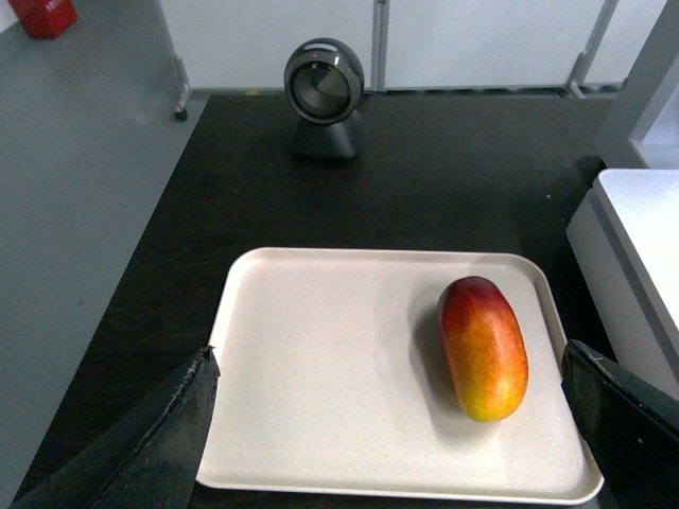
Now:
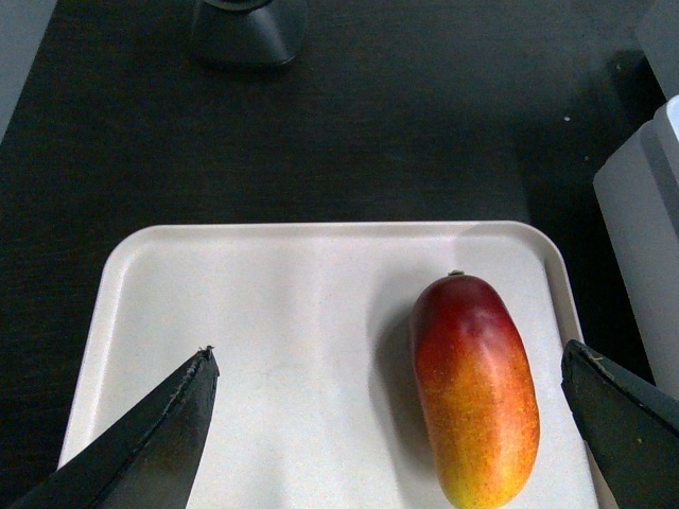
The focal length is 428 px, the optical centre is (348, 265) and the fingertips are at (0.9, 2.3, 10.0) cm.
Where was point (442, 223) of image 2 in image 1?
[461, 253]
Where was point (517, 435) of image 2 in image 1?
[510, 361]
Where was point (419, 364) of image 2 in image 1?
[444, 322]
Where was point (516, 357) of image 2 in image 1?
[509, 317]
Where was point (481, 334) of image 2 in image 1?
[485, 302]
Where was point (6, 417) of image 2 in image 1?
[154, 360]
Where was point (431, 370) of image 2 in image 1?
[452, 325]
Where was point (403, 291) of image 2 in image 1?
[433, 296]
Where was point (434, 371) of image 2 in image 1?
[454, 325]
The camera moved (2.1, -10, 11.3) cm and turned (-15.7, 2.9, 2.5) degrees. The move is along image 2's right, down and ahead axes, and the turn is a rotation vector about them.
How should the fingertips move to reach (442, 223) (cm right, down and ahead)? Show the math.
Same point in image 1: (461, 253)
Lens distortion: small
Without the rotation = (461, 253) rotated by (15.7, -2.9, -2.5) degrees = (440, 128)
Disparity in y = 128 - 223 = -95 px
Pixels from centre = 128 - 265 = -137 px
Depth = (focal length * move down - pixels from centre * move ahead) / disparity = (428 * (-10) - (-137) * 11.3) / (-95) = (-4280 - (-1548.1)) / (-95) = -2731.9 / (-95) = 28.8 cm
Right of the camera = (x - centre x) * depth / focal length = (442 - 348) * 28.8 / 428 = 6.3 cm
Down from the camera = (y - centre y) * depth / focal length = (223 - 265) * 28.8 / 428 = -2.8 cm
From the fingertips = (right, down, depth) - fingertips = (6.3, -2.8, 28.8) - (0.9, 2.3, 10.0) = (5.4, -5.1, 18.8) cm
Between the fingers? no
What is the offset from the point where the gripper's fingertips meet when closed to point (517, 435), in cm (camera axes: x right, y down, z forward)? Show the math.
Same point in image 1: (510, 361)
Lens distortion: small
Without the rotation = (510, 361) rotated by (15.7, -2.9, -2.5) degrees = (484, 235)
Disparity in y = 235 - 435 = -200 px
Pixels from centre = 235 - 265 = -30 px
Depth = (focal length * move down - pixels from centre * move ahead) / disparity = (428 * (-10) - (-30) * 11.3) / (-200) = (-4280 - (-339)) / (-200) = -3941 / (-200) = 19.7 cm
Right of the camera = (x - centre x) * depth / focal length = (517 - 348) * 19.7 / 428 = 7.8 cm
Down from the camera = (y - centre y) * depth / focal length = (435 - 265) * 19.7 / 428 = 7.8 cm
From the fingertips = (right, down, depth) - fingertips = (7.8, 7.8, 19.7) - (0.9, 2.3, 10.0) = (6.9, 5.5, 9.7) cm
Between the fingers? no
